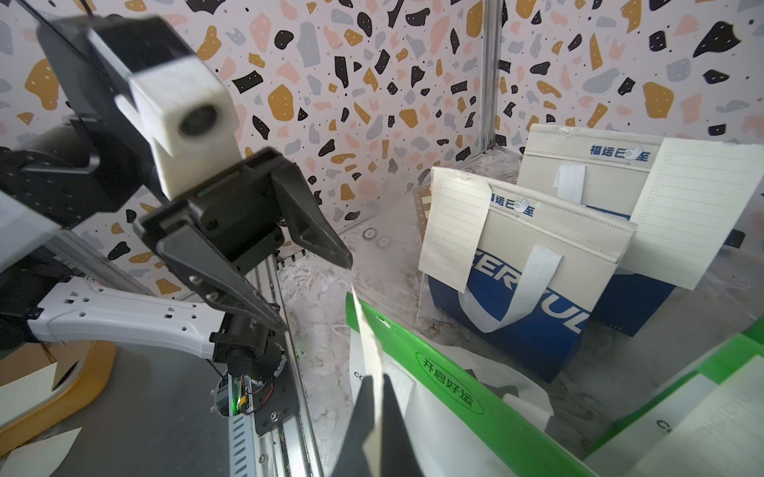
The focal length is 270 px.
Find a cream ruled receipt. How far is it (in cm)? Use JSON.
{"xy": [460, 191], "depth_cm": 31.1}
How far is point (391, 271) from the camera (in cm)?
58.0
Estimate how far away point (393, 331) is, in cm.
20.0
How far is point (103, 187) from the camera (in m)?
0.199
